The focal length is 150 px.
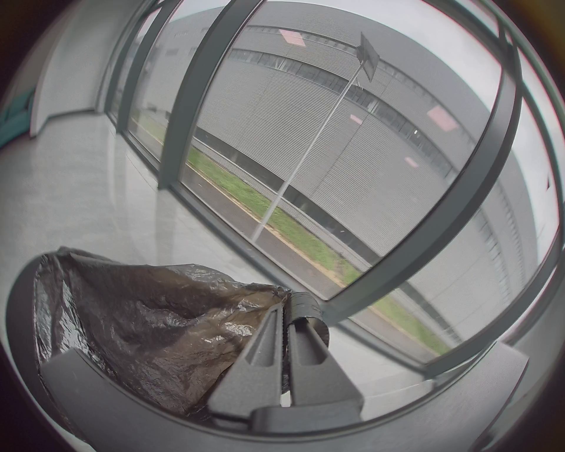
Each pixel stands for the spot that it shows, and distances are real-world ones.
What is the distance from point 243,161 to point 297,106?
15.68 inches

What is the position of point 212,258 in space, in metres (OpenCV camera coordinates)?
(-0.392, 0.181, 0.806)

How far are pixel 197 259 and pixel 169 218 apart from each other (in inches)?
13.95

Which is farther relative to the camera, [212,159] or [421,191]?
[212,159]

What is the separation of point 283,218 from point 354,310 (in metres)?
0.615

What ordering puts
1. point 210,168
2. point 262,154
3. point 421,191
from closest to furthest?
1. point 421,191
2. point 262,154
3. point 210,168

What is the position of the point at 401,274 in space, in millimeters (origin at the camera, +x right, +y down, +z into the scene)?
(504, 206, 527)

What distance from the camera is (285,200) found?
0.771m

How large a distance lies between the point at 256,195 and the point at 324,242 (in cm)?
44.2

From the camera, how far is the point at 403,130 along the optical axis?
461 mm

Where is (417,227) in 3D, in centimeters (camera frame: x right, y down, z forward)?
(62.6, 0.4, 56.2)

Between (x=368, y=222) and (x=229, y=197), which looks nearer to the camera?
(x=368, y=222)

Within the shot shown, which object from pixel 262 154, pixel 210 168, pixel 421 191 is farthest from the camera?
pixel 210 168

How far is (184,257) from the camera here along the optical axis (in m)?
0.712

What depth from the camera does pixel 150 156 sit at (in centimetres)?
105.0

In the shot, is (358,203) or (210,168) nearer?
(358,203)

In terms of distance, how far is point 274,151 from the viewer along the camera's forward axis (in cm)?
70.3

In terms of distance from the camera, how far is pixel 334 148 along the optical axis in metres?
0.599

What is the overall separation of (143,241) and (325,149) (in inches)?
39.68

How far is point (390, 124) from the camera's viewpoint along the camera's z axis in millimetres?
474

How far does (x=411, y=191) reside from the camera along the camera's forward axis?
0.528 m

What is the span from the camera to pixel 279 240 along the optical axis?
870mm

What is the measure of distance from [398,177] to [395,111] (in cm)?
28.6
